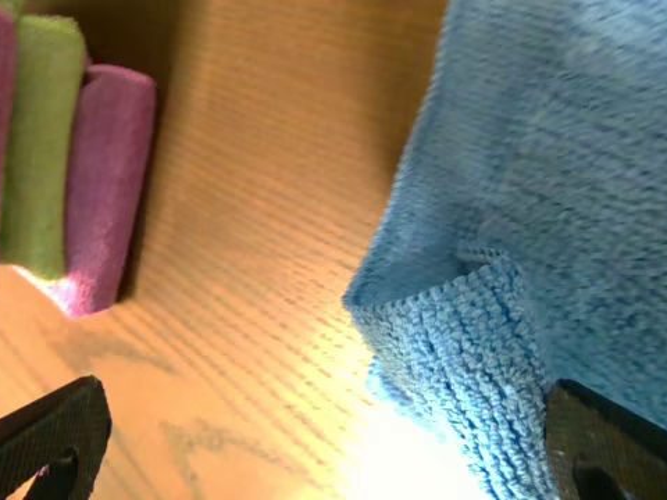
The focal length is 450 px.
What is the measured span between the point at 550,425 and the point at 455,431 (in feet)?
0.081

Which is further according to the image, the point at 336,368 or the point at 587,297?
the point at 336,368

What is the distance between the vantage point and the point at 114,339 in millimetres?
236

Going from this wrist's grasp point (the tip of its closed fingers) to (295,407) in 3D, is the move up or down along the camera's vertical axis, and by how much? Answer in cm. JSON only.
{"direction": "down", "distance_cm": 2.9}

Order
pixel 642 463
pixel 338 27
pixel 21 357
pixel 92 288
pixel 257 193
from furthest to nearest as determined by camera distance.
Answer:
pixel 21 357, pixel 92 288, pixel 257 193, pixel 338 27, pixel 642 463

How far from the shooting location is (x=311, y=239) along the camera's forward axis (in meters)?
0.172

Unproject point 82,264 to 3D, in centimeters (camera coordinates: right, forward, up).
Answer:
(-11.5, 20.1, -0.7)

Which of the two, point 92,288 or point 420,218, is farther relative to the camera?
point 92,288

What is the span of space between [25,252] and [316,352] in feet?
0.430

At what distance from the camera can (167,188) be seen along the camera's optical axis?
0.209 metres

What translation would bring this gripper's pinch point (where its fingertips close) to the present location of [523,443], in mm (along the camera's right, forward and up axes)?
(47, 12, -11)

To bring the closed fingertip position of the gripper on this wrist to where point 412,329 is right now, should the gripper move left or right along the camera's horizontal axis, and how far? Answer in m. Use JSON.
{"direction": "right", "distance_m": 0.023}

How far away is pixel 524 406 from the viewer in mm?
106

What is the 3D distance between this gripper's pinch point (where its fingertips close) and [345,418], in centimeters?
8.1

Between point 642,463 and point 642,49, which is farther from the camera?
point 642,49

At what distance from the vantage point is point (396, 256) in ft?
0.434

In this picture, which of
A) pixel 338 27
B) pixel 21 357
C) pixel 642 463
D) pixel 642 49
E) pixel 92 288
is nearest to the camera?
pixel 642 463

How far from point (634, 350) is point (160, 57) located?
214mm

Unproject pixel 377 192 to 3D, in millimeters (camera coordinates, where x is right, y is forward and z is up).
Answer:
(15, 158, 20)

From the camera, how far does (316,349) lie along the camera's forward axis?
174 millimetres

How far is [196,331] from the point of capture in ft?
0.674

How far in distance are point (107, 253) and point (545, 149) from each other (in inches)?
7.27

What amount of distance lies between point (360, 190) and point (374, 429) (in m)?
0.087

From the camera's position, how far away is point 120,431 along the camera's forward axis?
0.239 m

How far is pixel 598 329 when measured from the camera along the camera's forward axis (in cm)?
11.9

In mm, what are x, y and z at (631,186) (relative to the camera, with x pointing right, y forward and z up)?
(74, 114, 16)

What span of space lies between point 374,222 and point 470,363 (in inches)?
2.53
